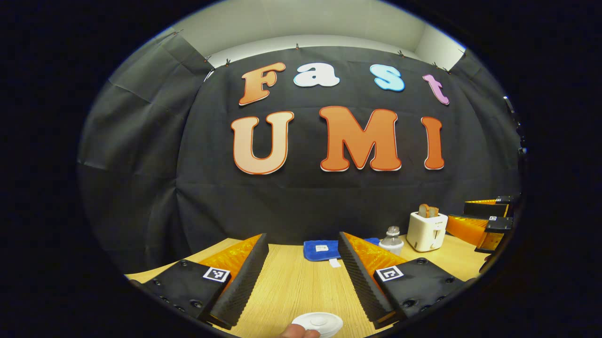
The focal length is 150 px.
Say whether the spot at (x=234, y=239) is located less than 300 mm from the camera that shot this. Return a boolean. false
Depth reading at the spot at (x=199, y=235)? [mm] Number only. 613
what is distance of the spot at (x=278, y=97) to the camera
[mm] Number only. 655
